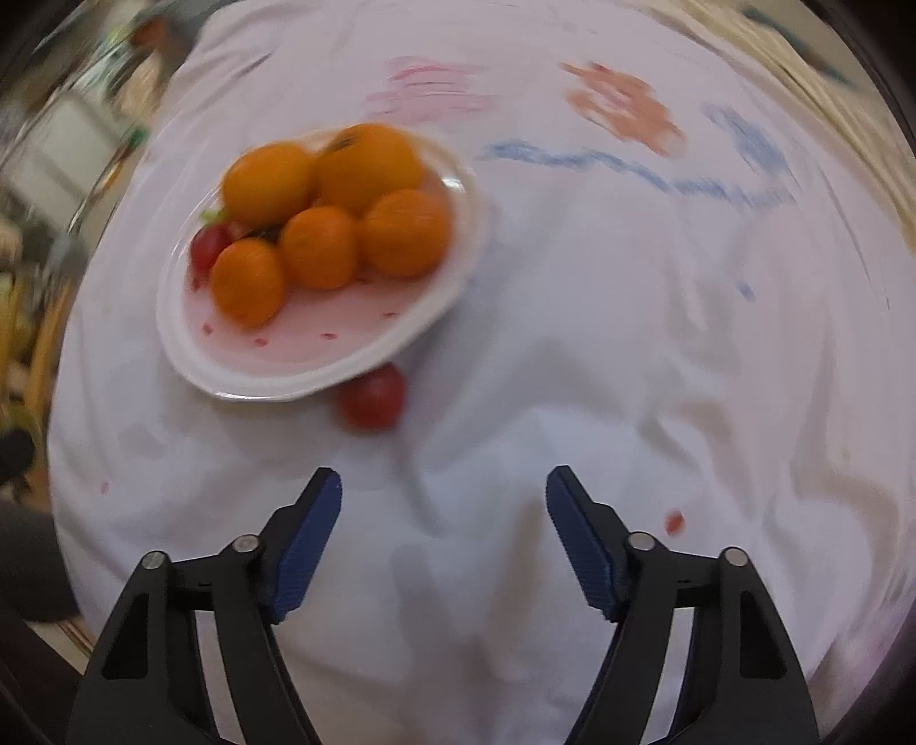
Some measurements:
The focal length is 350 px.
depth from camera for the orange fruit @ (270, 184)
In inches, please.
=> 6.1
